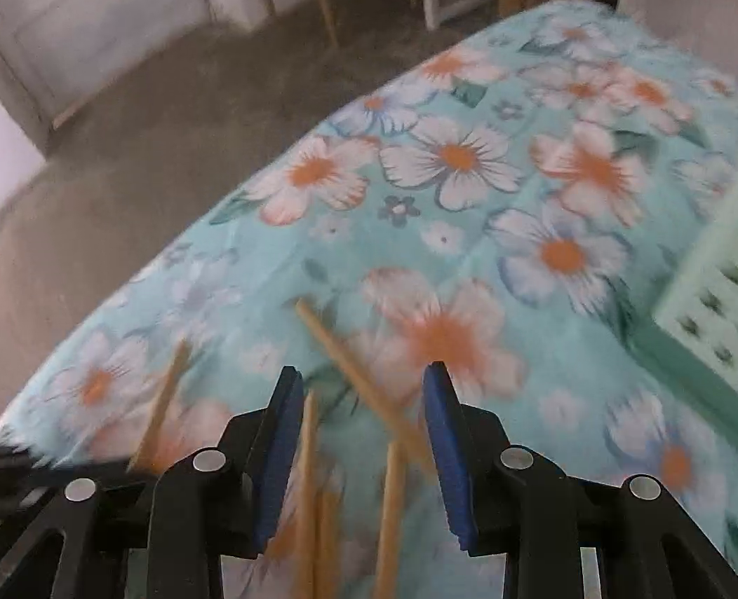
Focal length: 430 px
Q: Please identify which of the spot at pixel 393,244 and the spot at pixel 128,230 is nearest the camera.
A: The spot at pixel 393,244.
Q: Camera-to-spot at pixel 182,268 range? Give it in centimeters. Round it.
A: 21cm.
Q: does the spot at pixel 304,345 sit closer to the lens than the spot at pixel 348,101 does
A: Yep.
